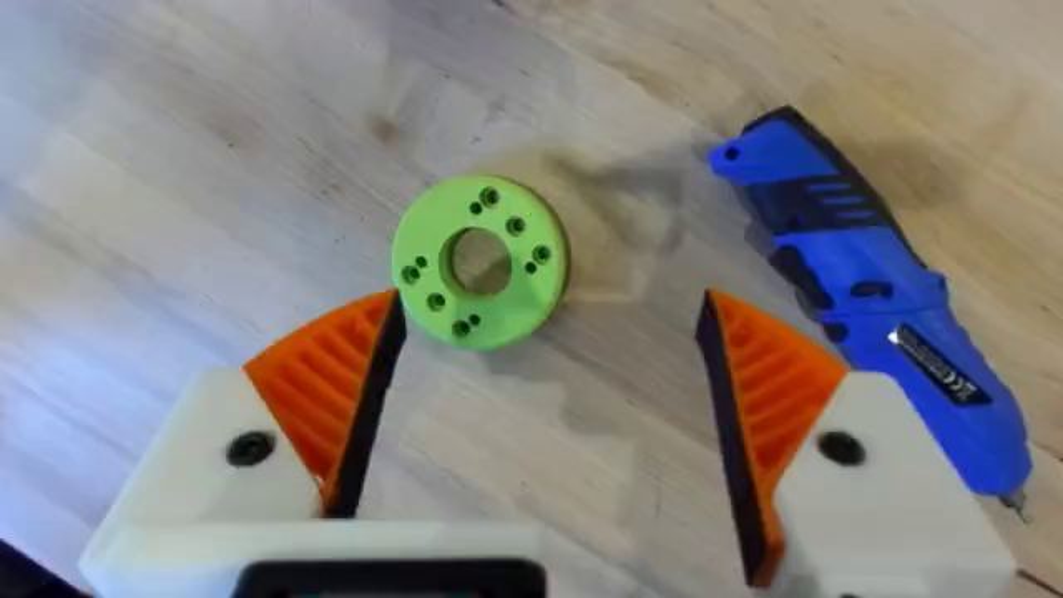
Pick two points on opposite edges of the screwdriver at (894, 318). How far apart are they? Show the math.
True span ≈ 18.8 cm
Opposite edges: (742, 130), (1025, 480)
Span in the image = √((1025 − 742)² + (480 − 130)²) = 450 px
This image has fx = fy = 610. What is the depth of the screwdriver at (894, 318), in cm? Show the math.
Depth = focal length × true span / span in the image = 610 × 18.8 / 450 = 25.5 cm
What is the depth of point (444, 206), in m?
0.304
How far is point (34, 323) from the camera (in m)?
0.373
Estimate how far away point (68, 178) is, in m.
0.355
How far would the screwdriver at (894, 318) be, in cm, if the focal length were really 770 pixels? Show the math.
Depth = focal length × true span / span in the image = 770 × 18.8 / 450 = 32.2 cm
